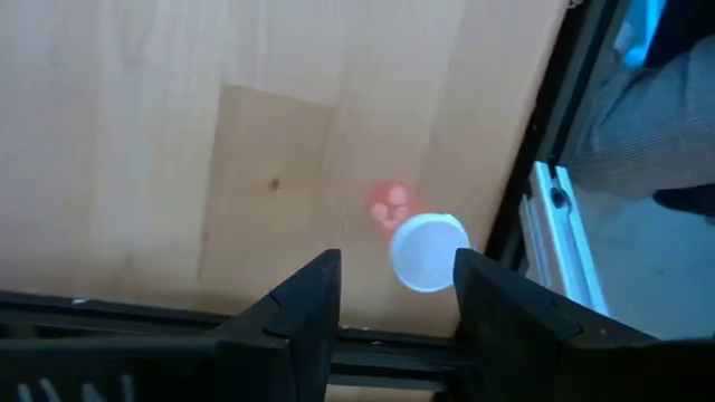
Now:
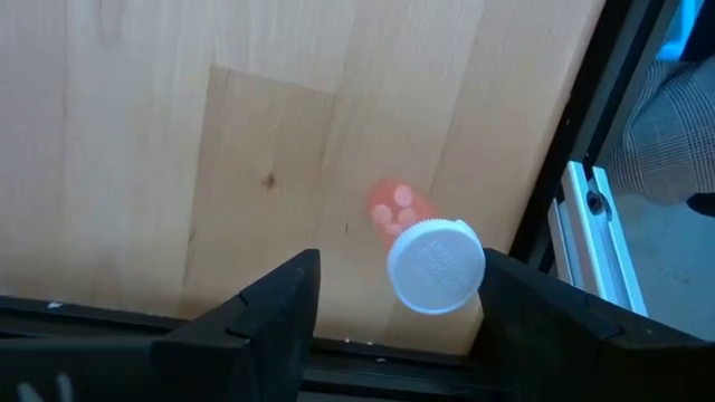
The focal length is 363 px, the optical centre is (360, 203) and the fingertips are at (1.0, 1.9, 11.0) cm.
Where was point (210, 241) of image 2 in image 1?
[222, 241]
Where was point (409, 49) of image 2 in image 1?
[396, 64]
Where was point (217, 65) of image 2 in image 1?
[228, 83]
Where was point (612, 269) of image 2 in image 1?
[574, 260]
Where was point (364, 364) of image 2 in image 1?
[362, 346]
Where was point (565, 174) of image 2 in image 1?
[532, 173]
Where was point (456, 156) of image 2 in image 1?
[439, 158]
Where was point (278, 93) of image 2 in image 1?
[282, 106]
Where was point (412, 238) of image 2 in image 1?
[408, 231]
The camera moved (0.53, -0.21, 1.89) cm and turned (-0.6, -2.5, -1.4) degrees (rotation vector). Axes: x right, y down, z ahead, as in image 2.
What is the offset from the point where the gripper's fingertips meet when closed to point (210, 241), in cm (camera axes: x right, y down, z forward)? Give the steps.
Match in image 1: (222, 241)
Lens distortion: small
Without the rotation = (222, 241) rotated by (0.6, 2.5, 1.4) degrees = (239, 233)
Disparity in x = 239 - 210 = 29 px
Pixels from centre = 239 - 360 = -121 px
Depth = (focal length * move right - pixels from centre * move ahead) / disparity = (363 * 0.53 - (-121) * 1.89) / 29 = (192.39 - (-228.69)) / 29 = 421.08 / 29 = 14.5 cm
Right of the camera = (x - centre x) * depth / focal length = (210 - 360) * 14.5 / 363 = -6.0 cm
Down from the camera = (y - centre y) * depth / focal length = (241 - 203) * 14.5 / 363 = 1.5 cm
From the fingertips = (right, down, depth) - fingertips = (-6.0, 1.5, 14.5) - (1.0, 1.9, 11.0) = (-7.0, -0.4, 3.5) cm
Is that point where the fingertips would close? no
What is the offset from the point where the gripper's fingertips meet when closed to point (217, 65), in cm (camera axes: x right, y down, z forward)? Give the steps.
Match in image 1: (228, 83)
Lens distortion: small
Without the rotation = (228, 83) rotated by (0.6, 2.5, 1.4) degrees = (248, 78)
Disparity in x = 248 - 217 = 31 px
Pixels from centre = 248 - 360 = -112 px
Depth = (focal length * move right - pixels from centre * move ahead) / disparity = (363 * 0.53 - (-112) * 1.89) / 31 = (192.39 - (-211.68)) / 31 = 404.07 / 31 = 13.0 cm
Right of the camera = (x - centre x) * depth / focal length = (217 - 360) * 13.0 / 363 = -5.1 cm
Down from the camera = (y - centre y) * depth / focal length = (65 - 203) * 13.0 / 363 = -4.9 cm
From the fingertips = (right, down, depth) - fingertips = (-5.1, -4.9, 13.0) - (1.0, 1.9, 11.0) = (-6.1, -6.8, 2.0) cm
Is that point where the fingertips would close? no
